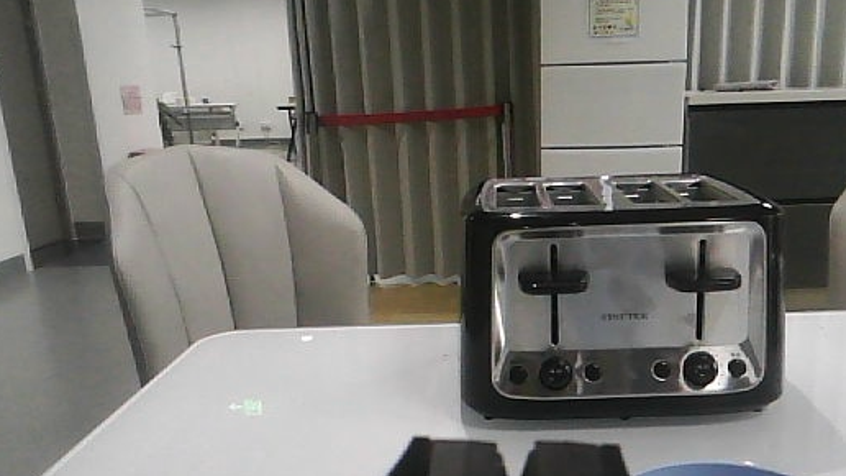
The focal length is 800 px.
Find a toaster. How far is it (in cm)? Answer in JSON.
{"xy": [622, 296], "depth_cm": 62.9}
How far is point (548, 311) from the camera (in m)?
0.629
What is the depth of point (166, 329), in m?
1.455
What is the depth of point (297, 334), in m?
0.925
